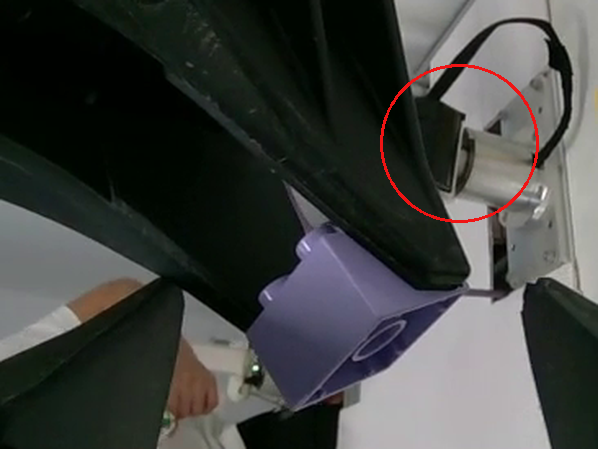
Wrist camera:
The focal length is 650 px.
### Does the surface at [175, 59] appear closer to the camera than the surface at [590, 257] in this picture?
Yes.

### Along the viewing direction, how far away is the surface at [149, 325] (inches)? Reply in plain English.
4.9 inches, roughly.

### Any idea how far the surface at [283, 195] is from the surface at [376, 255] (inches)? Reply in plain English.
Straight line: 2.2 inches.

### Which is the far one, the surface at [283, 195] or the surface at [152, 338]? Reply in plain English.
Probably the surface at [283, 195].

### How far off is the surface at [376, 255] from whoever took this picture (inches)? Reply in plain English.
4.8 inches, roughly.

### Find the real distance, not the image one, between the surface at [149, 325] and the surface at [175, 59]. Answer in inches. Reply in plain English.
Best guess: 2.0 inches.

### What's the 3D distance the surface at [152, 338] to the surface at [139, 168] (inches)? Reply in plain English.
I get 1.8 inches.

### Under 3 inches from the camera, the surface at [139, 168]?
No.

